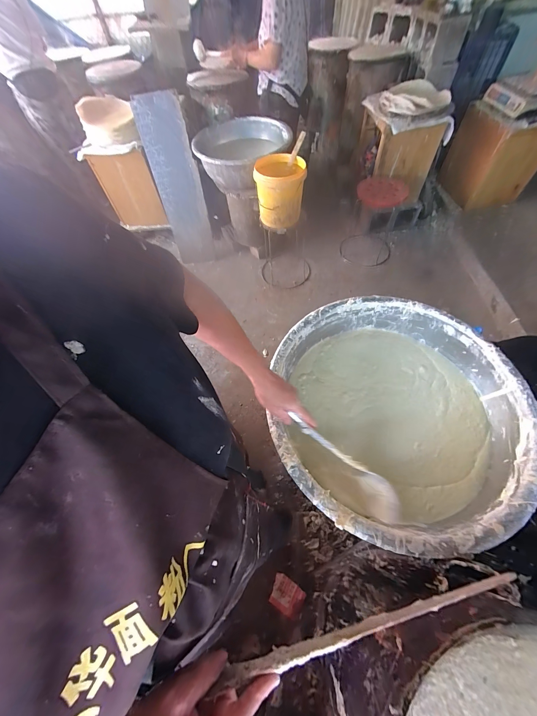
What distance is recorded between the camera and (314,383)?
0.720 m

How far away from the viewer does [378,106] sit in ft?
5.286

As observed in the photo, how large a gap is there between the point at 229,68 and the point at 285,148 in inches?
26.16

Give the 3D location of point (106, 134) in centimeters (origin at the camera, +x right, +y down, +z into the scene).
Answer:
(-93.0, -128.8, 146.6)

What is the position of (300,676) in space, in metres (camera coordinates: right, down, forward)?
(0.095, 0.954, 0.763)

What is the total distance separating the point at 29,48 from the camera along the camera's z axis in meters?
1.503

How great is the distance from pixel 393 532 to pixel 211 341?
1.537 feet

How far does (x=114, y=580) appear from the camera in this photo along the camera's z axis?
0.560 ft

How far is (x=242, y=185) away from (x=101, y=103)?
1000 millimetres

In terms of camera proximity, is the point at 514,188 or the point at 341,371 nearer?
the point at 341,371

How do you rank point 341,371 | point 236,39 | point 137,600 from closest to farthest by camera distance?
point 137,600, point 341,371, point 236,39

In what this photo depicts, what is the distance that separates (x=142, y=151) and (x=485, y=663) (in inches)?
87.67

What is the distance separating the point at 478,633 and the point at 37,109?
313.8cm

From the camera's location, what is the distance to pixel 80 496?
0.543 feet

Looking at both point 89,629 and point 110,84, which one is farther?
point 110,84

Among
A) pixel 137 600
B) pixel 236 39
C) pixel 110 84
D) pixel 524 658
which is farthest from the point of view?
pixel 110 84

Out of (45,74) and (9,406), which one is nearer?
(9,406)

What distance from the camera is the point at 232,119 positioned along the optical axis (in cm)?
162.4

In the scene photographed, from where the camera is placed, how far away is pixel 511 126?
1549 mm

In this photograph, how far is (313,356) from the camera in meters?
0.761

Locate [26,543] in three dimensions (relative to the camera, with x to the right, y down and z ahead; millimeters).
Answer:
(-135, 103, 142)

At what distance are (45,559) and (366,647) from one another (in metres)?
0.518

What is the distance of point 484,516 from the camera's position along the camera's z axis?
48.4cm
